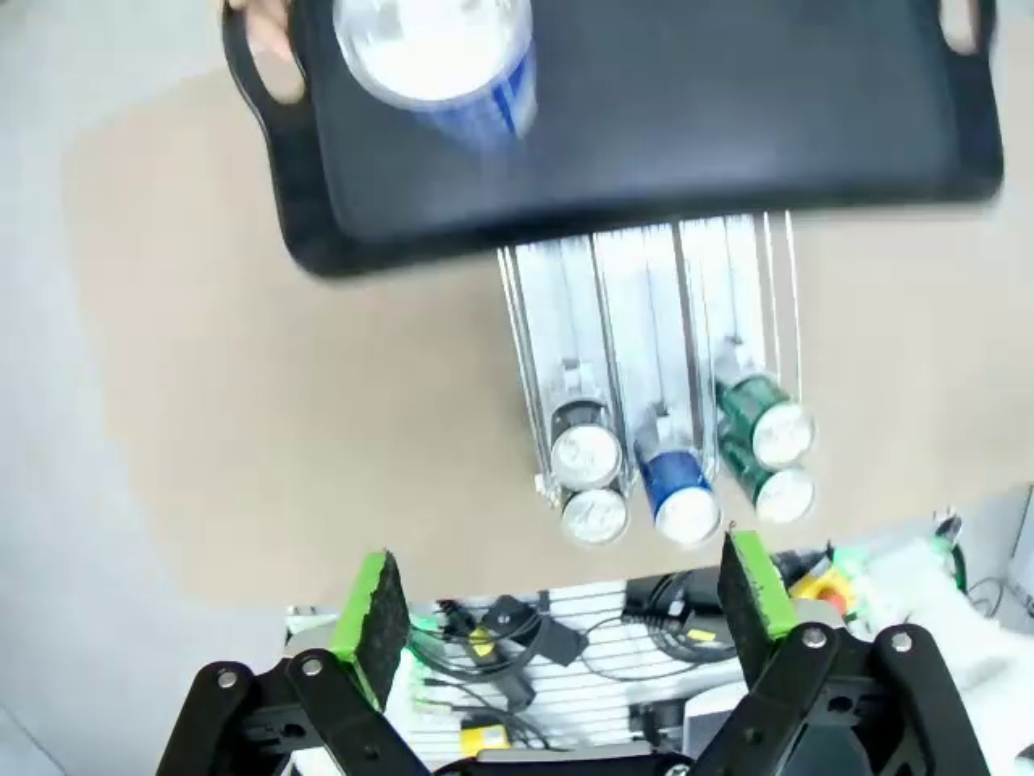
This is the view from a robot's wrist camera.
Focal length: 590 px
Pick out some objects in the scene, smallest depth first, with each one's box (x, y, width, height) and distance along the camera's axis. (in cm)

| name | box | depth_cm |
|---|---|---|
| green can | [717, 373, 99, 97] | 39.5 |
| green can | [719, 424, 97, 100] | 41.1 |
| blue white can | [635, 412, 87, 134] | 41.4 |
| black can | [551, 398, 73, 93] | 42.6 |
| black can | [562, 487, 66, 58] | 44.0 |

